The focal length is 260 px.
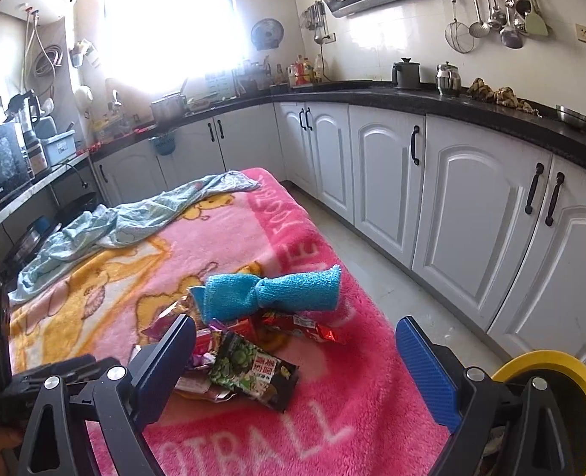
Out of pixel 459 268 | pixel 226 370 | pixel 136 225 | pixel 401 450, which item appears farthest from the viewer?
pixel 459 268

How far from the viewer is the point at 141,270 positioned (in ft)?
1.326

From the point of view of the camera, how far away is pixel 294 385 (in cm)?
21.3

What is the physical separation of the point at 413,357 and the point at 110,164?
1.817 meters

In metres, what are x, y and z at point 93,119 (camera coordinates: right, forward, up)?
(-1.592, 1.479, 0.968)

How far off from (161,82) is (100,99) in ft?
1.748

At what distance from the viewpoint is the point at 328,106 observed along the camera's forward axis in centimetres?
108.6

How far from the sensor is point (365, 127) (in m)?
0.919

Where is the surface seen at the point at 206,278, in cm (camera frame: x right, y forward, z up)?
(-12.7, 36.6, -5.9)

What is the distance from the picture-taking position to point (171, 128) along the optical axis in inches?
55.95

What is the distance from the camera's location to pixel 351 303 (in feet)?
0.957

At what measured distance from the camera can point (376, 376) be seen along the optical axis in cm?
20.1

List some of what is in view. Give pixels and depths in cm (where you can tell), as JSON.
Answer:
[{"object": "green wrapper", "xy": [252, 371], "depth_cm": 20.9}, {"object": "blue cloth", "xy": [273, 294], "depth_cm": 25.7}, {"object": "yellow-rimmed bin", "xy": [583, 422]}, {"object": "pale blue garment", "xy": [128, 220], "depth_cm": 53.8}]

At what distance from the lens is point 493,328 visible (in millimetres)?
606

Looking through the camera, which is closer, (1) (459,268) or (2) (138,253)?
(2) (138,253)

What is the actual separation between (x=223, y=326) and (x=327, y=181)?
1222 mm

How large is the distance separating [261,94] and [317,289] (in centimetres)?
186.6

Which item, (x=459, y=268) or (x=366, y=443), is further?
(x=459, y=268)
